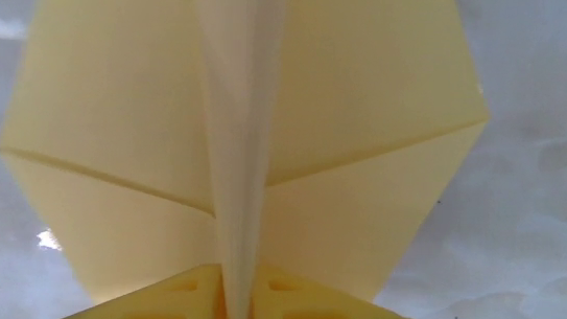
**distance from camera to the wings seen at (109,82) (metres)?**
Measured from the camera, the wings seen at (109,82) are 0.10 meters away.

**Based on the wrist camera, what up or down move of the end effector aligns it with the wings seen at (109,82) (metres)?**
In end-effector coordinates, the vertical delta from the gripper's pointing axis to the wings seen at (109,82) is 0.04 meters up.

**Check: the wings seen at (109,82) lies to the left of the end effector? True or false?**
True

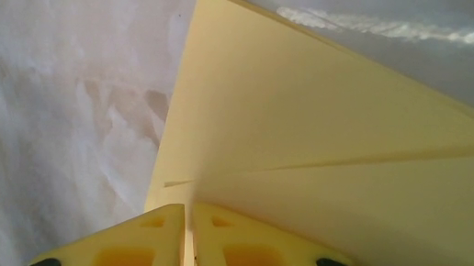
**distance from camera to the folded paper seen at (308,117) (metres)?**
Measured from the camera, the folded paper seen at (308,117) is 0.07 meters away.

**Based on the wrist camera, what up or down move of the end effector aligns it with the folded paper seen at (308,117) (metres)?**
In end-effector coordinates, the vertical delta from the gripper's pointing axis to the folded paper seen at (308,117) is 0.04 meters up.

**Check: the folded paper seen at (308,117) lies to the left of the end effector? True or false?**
False

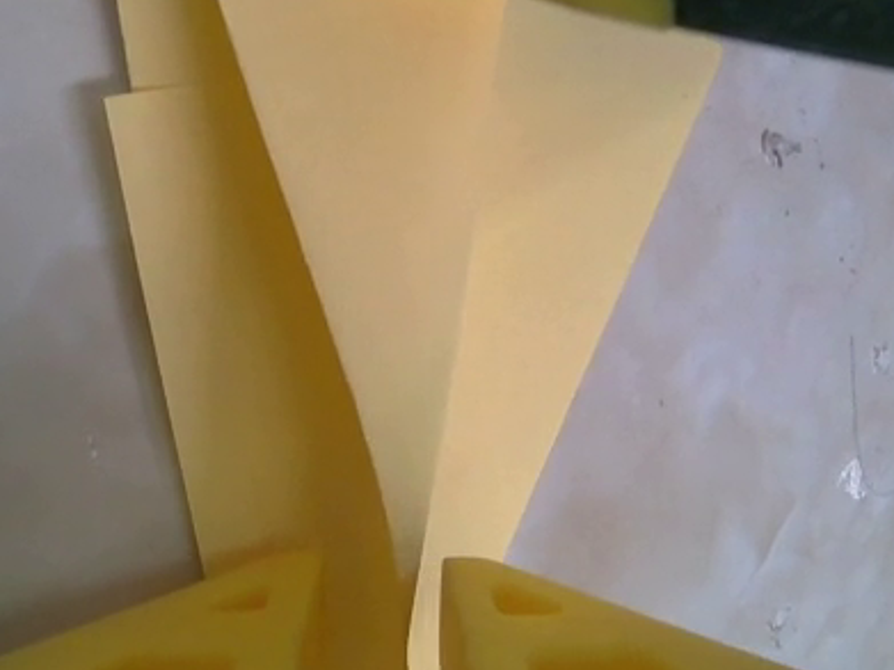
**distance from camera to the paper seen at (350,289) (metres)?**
Measured from the camera, the paper seen at (350,289) is 0.09 meters away.

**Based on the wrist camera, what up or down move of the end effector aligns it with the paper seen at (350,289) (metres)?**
In end-effector coordinates, the vertical delta from the gripper's pointing axis to the paper seen at (350,289) is 0.03 meters up.

